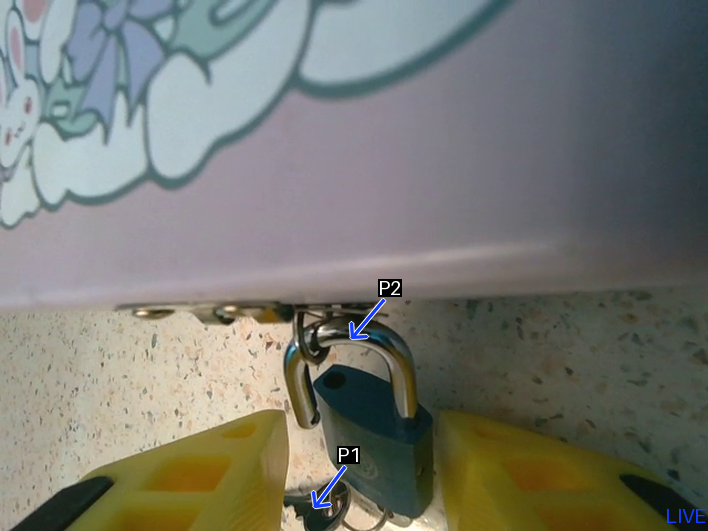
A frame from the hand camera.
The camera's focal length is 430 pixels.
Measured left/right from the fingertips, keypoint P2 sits 2 mm to the left.
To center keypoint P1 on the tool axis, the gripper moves 11 mm to the left and 28 mm down.
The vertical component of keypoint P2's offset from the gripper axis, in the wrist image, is 28 mm up.
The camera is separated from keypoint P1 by 108 mm.
